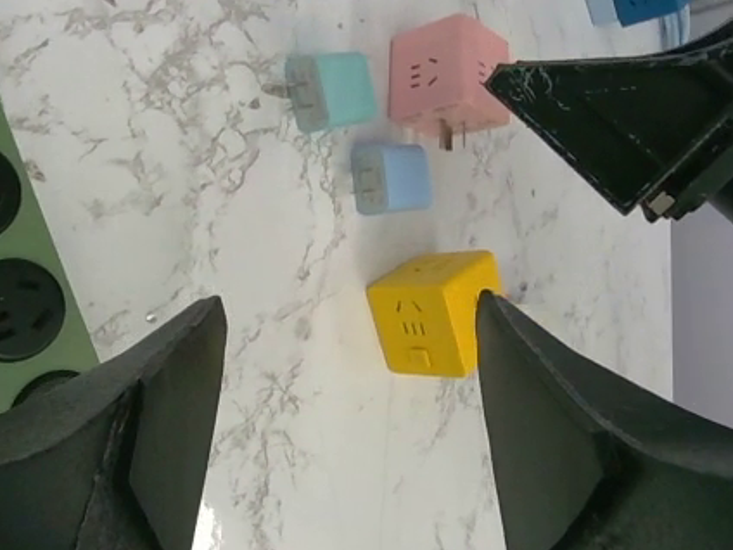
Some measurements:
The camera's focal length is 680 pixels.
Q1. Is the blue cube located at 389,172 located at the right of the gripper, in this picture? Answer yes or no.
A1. yes

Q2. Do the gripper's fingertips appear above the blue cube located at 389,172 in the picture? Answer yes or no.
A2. no

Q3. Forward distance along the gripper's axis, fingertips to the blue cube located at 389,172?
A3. 20.3 centimeters

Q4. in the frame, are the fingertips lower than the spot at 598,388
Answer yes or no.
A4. no

